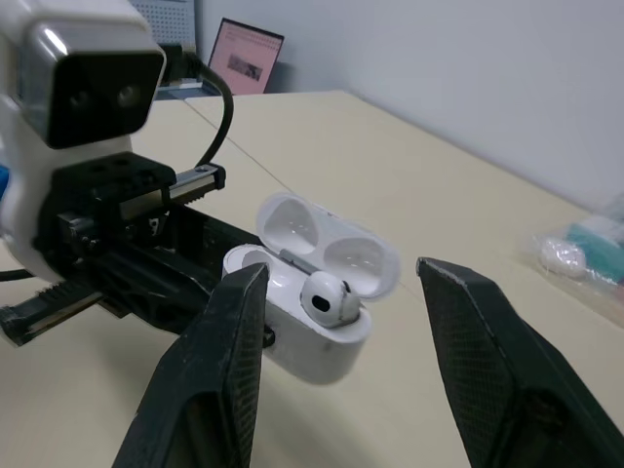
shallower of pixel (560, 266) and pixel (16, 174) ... Pixel (16, 174)
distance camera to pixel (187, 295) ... 11.4 centimetres
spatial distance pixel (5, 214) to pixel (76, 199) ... 3.0 centimetres
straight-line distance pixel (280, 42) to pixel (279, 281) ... 103.3 centimetres
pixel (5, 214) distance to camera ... 13.9 centimetres
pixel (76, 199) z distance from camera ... 13.5 centimetres
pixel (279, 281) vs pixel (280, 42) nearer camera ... Pixel (279, 281)
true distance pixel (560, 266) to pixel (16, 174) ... 46.4 centimetres
